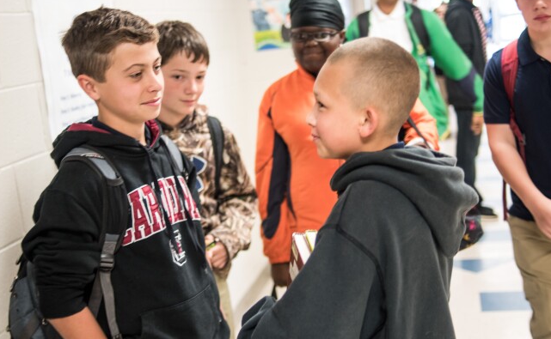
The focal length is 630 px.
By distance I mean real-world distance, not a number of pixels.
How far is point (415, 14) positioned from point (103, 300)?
2.59 m

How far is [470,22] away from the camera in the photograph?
495cm

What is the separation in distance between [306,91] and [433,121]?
445 millimetres

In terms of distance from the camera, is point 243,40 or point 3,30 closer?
point 3,30

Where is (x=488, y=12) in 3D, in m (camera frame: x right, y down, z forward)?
(7.38, -5.45, 22.09)

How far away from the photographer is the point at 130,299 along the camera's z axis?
4.91 ft

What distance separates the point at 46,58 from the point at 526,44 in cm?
158

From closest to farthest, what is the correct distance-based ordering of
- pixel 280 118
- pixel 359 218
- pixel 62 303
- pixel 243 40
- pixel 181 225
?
1. pixel 359 218
2. pixel 62 303
3. pixel 181 225
4. pixel 280 118
5. pixel 243 40

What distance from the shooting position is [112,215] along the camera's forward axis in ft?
4.70

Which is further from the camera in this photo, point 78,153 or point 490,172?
point 490,172

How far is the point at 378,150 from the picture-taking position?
1.24 meters

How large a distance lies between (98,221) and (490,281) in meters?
3.04

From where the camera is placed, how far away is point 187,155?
6.63 ft

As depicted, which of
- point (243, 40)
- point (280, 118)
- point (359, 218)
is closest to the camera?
point (359, 218)

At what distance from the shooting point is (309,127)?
2.14m

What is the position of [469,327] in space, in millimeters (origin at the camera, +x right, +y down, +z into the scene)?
(999, 814, 3269)

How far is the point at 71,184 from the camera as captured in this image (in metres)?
1.39

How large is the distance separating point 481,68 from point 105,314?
4.31 metres

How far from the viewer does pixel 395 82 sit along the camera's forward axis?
1.25 metres

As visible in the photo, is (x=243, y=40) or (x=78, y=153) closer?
(x=78, y=153)

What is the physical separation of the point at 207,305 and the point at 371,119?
698 mm

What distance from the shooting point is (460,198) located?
121 centimetres

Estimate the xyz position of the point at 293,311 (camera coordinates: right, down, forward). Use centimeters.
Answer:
(3, 25, 111)
